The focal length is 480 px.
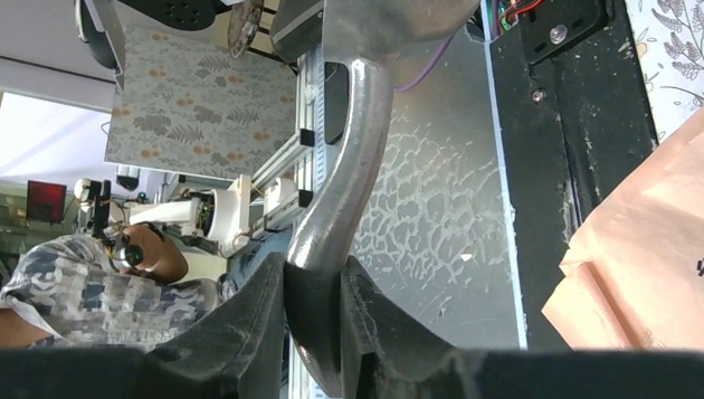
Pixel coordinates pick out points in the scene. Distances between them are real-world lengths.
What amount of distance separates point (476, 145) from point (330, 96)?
33.8 centimetres

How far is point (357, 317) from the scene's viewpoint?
0.296 ft

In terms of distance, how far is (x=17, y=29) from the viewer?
5.961ft

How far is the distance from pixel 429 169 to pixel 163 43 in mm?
1961

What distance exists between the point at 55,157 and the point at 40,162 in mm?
84

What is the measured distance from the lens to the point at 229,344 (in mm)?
74

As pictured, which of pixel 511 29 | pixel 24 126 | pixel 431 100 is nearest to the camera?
pixel 511 29

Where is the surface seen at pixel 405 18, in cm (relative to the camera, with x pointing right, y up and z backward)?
(1.4, 4.9, -13.0)

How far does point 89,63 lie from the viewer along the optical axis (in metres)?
1.940

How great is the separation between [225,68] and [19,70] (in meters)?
0.836

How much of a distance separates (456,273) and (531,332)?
0.318 feet

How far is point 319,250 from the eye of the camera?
126mm

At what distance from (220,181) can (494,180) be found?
5.773 feet

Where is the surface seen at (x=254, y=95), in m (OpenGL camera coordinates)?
(-0.460, 0.486, -2.230)

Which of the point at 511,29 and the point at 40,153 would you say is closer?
the point at 511,29

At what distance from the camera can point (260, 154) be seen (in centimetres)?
213.7

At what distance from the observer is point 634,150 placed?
34.0cm

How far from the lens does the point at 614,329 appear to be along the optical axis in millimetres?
228

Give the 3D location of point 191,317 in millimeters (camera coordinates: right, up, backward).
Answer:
(-355, -261, -1043)

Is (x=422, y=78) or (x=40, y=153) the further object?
(x=40, y=153)

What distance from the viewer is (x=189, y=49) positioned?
216.1cm

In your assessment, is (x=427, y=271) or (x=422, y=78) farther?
(x=422, y=78)

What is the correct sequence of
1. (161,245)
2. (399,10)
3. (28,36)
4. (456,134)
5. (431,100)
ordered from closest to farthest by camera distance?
(399,10) → (456,134) → (431,100) → (161,245) → (28,36)
